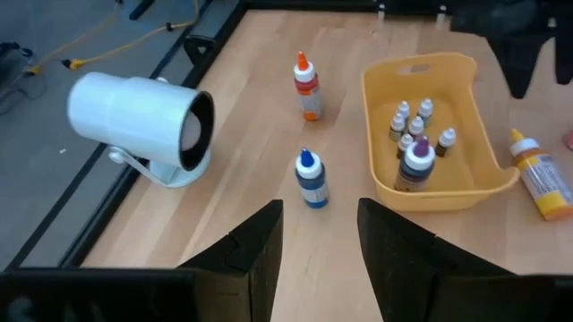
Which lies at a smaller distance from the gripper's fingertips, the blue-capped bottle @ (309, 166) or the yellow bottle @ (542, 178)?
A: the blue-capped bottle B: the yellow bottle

A

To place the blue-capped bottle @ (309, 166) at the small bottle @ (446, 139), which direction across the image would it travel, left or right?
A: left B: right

B

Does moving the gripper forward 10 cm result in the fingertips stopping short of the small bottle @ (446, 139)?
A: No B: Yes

B

